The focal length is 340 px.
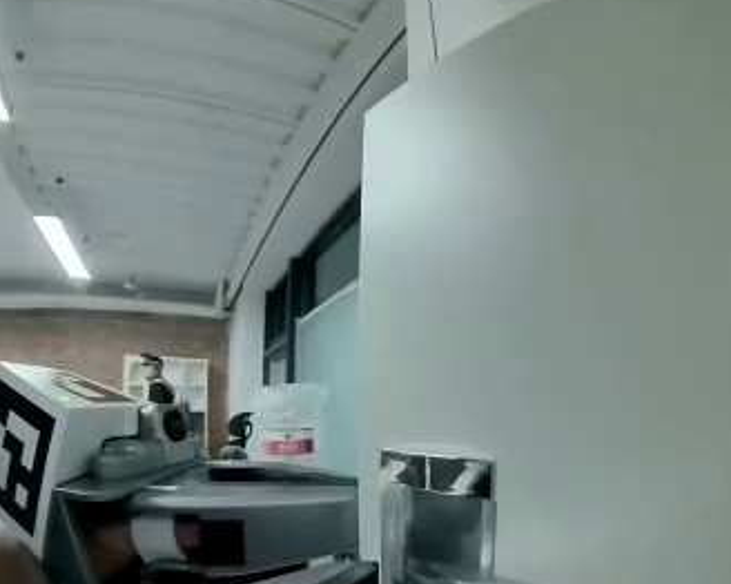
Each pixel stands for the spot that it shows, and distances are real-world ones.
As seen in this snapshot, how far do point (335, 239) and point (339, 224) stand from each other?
0.594 feet

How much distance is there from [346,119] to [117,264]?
2990 millimetres

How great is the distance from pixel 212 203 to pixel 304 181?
91.3 cm

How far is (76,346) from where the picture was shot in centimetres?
298.6

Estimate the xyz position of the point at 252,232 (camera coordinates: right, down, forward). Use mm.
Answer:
(-975, -539, 3002)

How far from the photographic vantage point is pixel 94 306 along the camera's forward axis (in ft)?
10.250

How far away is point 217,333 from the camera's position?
3570mm

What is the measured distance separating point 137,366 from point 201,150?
2.274m

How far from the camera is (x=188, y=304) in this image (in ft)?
11.343

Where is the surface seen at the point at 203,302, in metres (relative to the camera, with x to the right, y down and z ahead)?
(-1.736, 0.046, 3.548)

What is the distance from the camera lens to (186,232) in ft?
9.779

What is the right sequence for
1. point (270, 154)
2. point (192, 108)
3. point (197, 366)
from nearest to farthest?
point (192, 108) < point (270, 154) < point (197, 366)

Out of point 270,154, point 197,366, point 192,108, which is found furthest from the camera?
point 197,366

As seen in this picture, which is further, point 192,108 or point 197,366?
point 197,366

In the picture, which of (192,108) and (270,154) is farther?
(270,154)

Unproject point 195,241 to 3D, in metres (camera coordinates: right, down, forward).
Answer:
(-1.591, -0.528, 3.137)

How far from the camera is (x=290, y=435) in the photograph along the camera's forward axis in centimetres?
140.6

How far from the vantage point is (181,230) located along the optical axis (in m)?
2.932

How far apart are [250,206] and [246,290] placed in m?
0.923

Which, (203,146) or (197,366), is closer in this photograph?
(203,146)

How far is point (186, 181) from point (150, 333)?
1796 mm

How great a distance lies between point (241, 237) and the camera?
3.114 metres

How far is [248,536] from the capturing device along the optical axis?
10.3 cm
